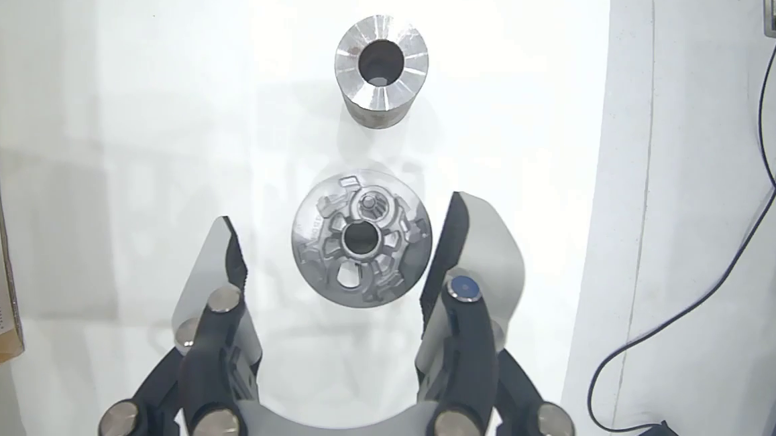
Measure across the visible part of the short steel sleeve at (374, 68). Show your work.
Physical size ≈ 3.7 cm
Endpoints: (336, 49), (419, 91)
Apparent size = √((419 − 336)² + (91 − 49)²) = 93 px
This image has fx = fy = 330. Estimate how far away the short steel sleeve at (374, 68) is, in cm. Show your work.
Depth = focal length × physical size ÷ apparent size = 330 × 3.7 ÷ 93 = 13.1 cm
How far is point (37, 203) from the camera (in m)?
0.20
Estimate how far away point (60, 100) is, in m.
0.20
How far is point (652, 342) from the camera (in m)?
0.70
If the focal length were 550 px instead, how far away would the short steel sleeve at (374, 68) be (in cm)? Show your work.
Depth = focal length × physical size ÷ apparent size = 550 × 3.7 ÷ 93 = 21.9 cm
